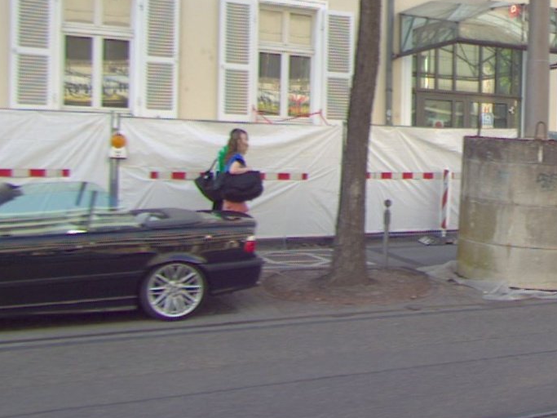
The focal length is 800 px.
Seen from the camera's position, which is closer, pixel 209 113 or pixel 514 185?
pixel 514 185

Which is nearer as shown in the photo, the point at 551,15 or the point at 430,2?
the point at 551,15

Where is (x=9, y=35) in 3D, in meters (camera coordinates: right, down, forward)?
(-3.74, -2.42, 12.70)

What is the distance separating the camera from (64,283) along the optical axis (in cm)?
816

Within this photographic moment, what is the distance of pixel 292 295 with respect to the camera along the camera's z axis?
9.33 m

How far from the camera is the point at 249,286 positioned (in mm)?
9615

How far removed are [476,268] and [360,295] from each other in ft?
6.16

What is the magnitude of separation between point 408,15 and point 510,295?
6979 millimetres

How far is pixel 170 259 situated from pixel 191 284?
37 centimetres

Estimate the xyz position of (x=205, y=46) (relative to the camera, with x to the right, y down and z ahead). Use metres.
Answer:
(-1.11, -2.53, 13.54)

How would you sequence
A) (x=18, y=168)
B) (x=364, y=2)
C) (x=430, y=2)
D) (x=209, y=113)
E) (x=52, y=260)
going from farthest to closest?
(x=430, y=2), (x=209, y=113), (x=18, y=168), (x=364, y=2), (x=52, y=260)

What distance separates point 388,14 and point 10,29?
6.01 m

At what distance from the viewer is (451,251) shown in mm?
10855

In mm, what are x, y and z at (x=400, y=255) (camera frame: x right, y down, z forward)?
(1859, 681, 12218)

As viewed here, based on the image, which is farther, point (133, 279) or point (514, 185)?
point (514, 185)

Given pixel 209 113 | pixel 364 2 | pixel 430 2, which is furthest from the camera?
pixel 430 2

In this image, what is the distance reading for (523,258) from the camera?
32.1 ft

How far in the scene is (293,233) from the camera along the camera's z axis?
1389 cm

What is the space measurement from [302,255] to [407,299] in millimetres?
3079

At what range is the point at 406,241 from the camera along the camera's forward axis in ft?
44.9

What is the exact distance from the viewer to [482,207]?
10.1m

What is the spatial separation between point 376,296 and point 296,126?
4495mm

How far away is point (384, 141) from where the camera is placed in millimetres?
13711
